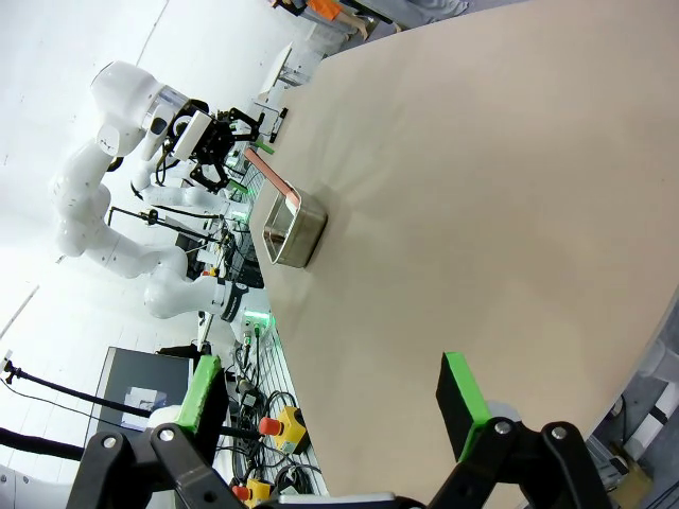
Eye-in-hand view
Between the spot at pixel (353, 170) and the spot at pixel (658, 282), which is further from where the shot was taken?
The spot at pixel (353, 170)

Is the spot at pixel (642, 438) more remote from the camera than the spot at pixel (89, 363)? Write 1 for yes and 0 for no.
0

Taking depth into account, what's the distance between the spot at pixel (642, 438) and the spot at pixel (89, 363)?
332.6 centimeters

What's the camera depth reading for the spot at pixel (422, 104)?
48.0 centimeters

